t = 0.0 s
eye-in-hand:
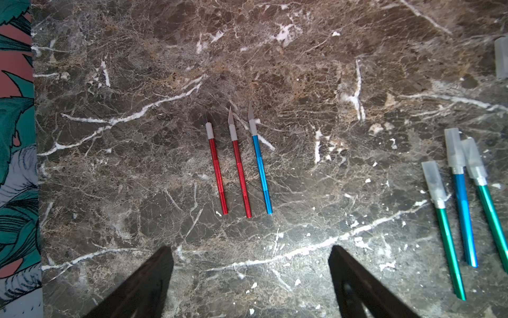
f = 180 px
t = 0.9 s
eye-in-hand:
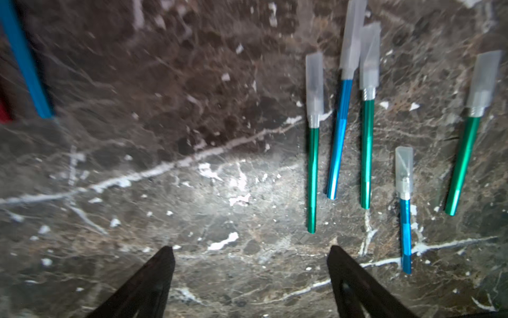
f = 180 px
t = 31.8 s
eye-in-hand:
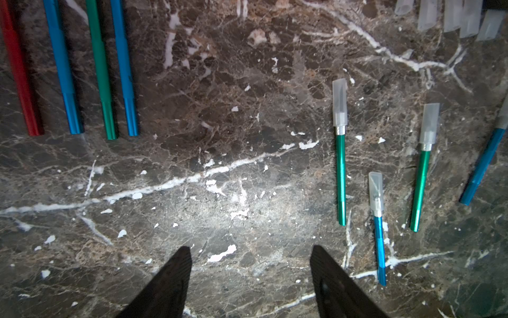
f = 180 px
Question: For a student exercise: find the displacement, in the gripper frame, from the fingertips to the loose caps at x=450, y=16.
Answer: right: 199 mm, then up: 122 mm, then forward: 152 mm

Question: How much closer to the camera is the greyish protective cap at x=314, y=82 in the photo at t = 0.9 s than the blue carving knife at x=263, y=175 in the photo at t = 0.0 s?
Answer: 97 mm

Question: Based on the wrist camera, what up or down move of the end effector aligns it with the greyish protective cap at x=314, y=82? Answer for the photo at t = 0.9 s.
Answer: up: 73 mm

